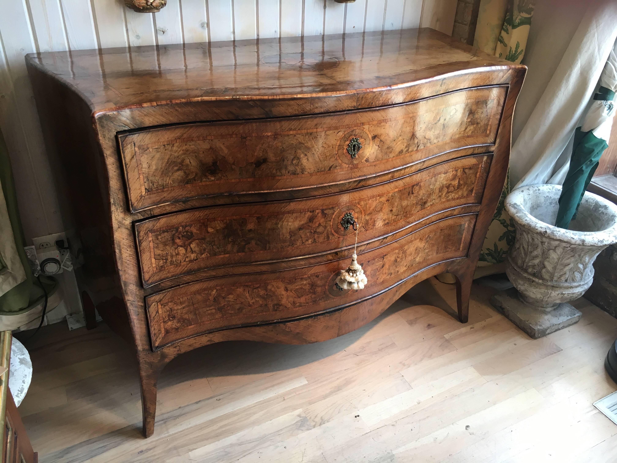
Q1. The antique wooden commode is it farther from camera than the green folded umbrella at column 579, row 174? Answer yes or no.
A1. No.

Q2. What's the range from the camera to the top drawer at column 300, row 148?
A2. 1.84m.

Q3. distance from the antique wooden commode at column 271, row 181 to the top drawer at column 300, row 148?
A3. 0.11m.

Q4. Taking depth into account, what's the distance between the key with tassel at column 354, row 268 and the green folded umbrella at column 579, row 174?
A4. 0.88m.

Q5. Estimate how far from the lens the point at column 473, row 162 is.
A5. 2.20m.

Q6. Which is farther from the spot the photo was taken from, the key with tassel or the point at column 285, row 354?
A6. The point at column 285, row 354.

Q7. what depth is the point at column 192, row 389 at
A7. 2.31m.

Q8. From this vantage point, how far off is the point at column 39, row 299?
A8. 2.34m.

